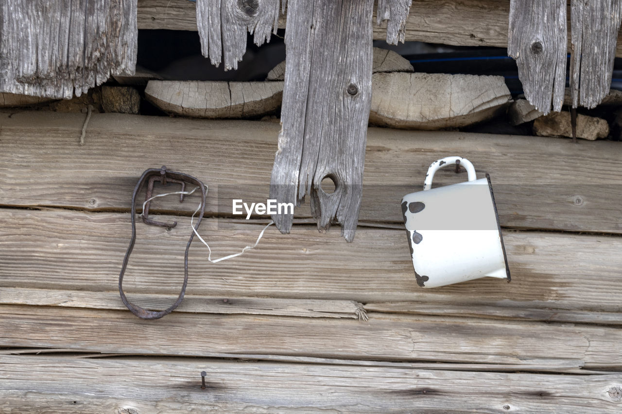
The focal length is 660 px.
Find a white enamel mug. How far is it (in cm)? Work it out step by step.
Pixel: (454, 230)
Endpoints: (441, 159), (462, 281)
Apparent size = sqrt((462 - 441)**2 + (281 - 159)**2) = 124 px
Real size ~ 10.5 cm
Depth = focal length * real size / apparent size = 660 * 10.5 / 124 = 55.9 cm
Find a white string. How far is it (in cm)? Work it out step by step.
Pixel: (199, 236)
Endpoints: (152, 196), (250, 248)
Apparent size = sqrt((250 - 152)**2 + (248 - 196)**2) = 111 px
Real size ~ 10.4 cm
Depth = focal length * real size / apparent size = 660 * 10.4 / 111 = 61.8 cm
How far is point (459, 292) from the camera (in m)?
0.620
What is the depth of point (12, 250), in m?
0.604
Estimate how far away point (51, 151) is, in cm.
61.8
